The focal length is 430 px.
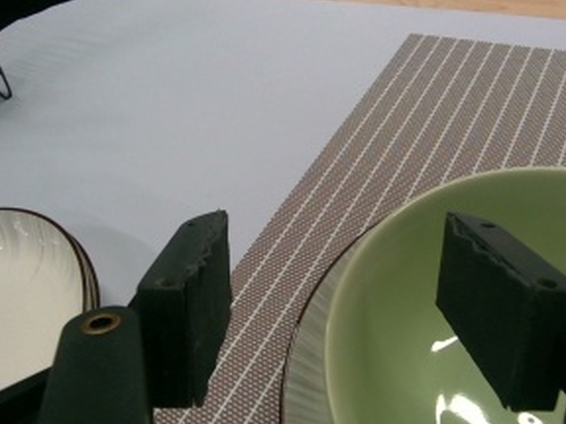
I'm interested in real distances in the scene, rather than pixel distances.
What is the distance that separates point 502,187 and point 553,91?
0.17 metres

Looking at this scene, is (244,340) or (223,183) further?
(223,183)

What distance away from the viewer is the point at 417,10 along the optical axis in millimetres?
353

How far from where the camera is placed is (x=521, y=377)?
0.07 metres

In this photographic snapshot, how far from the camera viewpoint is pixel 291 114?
300 millimetres

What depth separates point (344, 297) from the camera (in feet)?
0.40

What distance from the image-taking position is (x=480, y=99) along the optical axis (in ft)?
0.88

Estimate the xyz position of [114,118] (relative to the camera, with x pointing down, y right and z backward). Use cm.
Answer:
(-7.5, -13.4, -34.7)

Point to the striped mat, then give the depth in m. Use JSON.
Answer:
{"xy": [494, 103], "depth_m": 0.263}

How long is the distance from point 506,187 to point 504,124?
13.4 cm

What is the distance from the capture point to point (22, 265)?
9.27 inches

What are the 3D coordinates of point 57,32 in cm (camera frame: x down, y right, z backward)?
(-20.1, -25.1, -48.6)

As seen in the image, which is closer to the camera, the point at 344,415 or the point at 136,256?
the point at 344,415

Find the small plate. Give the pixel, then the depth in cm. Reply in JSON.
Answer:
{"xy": [309, 397], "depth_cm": 14.8}

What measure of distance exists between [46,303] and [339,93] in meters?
0.22

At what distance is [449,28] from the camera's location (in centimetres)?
32.7

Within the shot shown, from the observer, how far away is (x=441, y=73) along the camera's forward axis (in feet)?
0.96

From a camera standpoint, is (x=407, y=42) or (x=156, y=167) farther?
(x=407, y=42)

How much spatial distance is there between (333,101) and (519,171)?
0.18 meters
